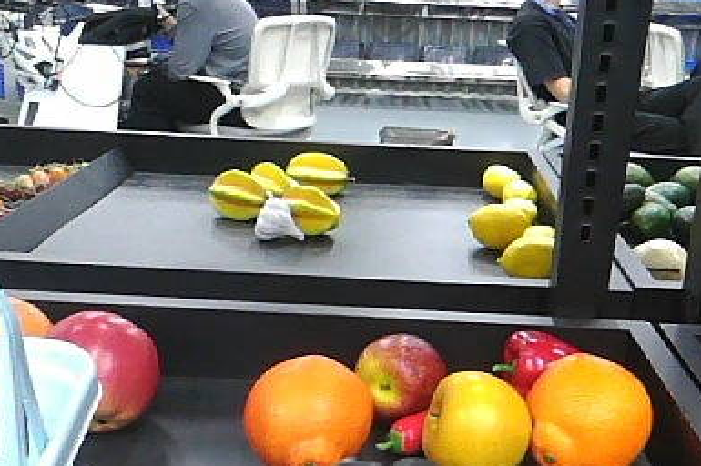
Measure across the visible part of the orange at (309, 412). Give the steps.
Physical size: about 9.3 cm
Endpoints: (262, 460), (351, 372)
Size in the image = sqrt((351 - 262)^2 + (460 - 372)^2) = 125 px
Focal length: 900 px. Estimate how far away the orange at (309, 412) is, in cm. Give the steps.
Distance = focal length * physical size / size in the image = 900 * 9.3 / 125 = 67.0 cm
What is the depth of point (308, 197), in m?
1.283
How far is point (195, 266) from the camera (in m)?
0.937
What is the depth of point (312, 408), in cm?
65.5
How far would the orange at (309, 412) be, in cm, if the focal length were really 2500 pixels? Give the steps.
Distance = focal length * physical size / size in the image = 2500 * 9.3 / 125 = 186.0 cm
